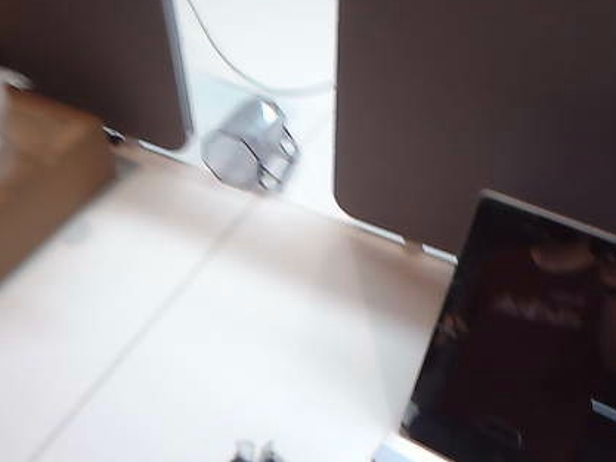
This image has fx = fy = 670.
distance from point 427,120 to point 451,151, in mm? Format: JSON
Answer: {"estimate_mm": 38}
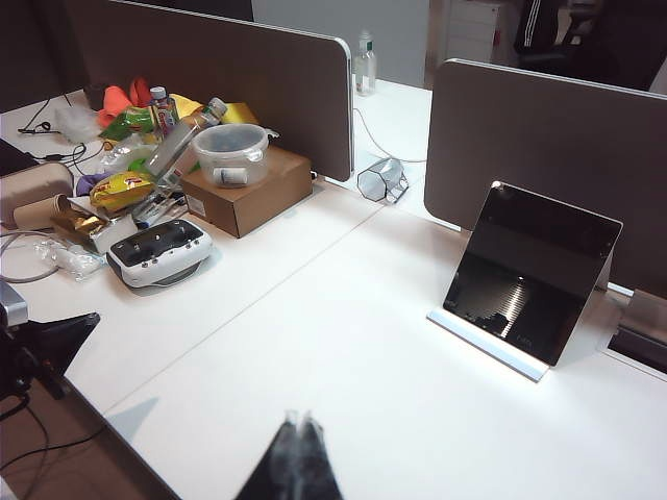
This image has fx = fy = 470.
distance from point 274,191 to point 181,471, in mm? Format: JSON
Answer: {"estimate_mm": 593}
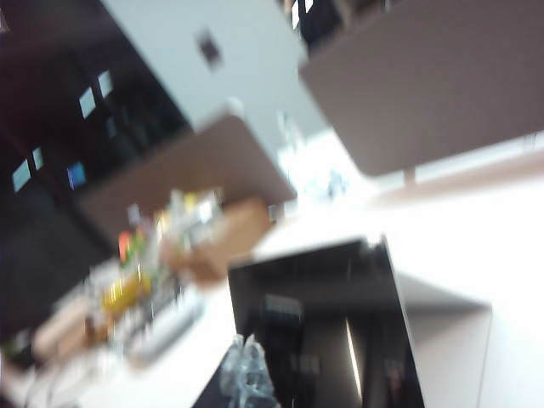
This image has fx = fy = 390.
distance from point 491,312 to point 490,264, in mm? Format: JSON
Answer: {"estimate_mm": 80}
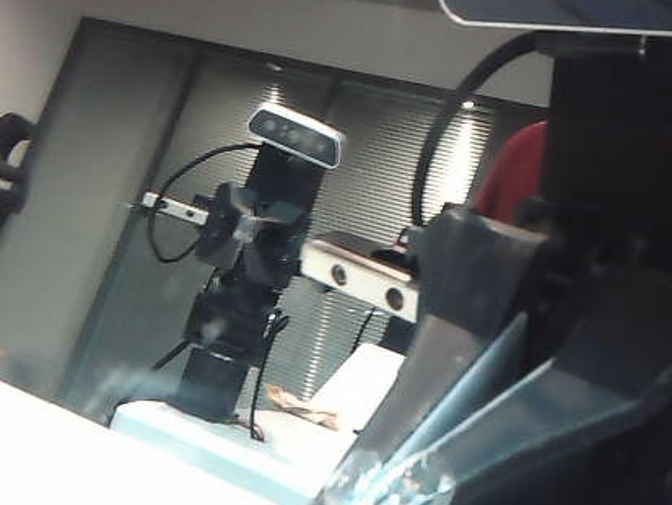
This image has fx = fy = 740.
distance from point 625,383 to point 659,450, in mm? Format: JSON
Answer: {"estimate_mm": 21}
